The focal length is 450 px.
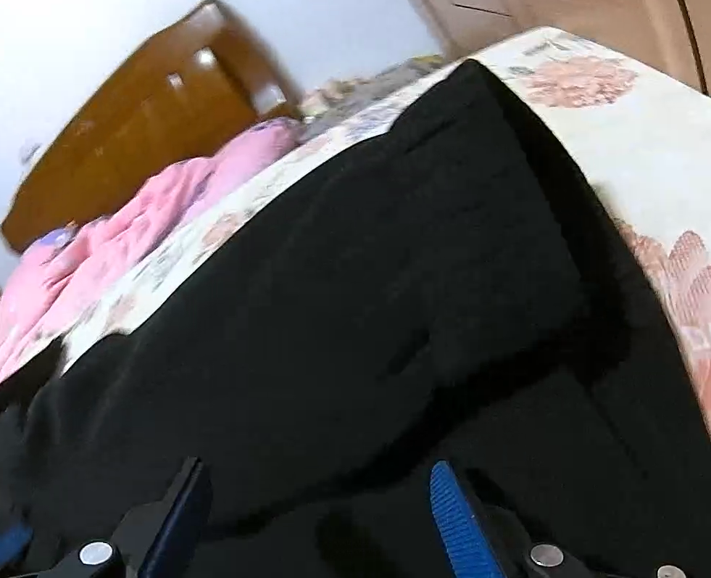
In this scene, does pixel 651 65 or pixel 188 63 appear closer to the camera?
pixel 651 65

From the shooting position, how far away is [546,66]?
31.1cm

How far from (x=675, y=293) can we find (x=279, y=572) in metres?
0.177

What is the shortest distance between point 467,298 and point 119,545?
0.424ft

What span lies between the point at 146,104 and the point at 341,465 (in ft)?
6.086

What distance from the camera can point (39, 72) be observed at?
1.527m

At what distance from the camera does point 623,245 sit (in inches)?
6.07

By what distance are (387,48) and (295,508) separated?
1755 mm

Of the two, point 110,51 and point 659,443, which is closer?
point 659,443

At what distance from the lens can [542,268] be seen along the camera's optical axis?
0.460ft

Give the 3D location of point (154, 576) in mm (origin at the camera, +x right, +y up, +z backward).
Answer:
(-37, -52, -64)

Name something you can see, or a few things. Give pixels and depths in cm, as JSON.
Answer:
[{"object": "pants", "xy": [427, 326], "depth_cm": 16.4}]

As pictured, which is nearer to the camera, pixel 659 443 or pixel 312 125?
pixel 659 443

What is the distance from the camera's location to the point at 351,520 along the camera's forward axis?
13.8 centimetres

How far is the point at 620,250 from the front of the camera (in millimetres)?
153

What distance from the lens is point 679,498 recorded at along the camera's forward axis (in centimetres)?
9.1

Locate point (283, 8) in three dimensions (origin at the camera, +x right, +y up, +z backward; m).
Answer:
(-0.249, 1.094, -1.462)

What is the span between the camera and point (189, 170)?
1.381m
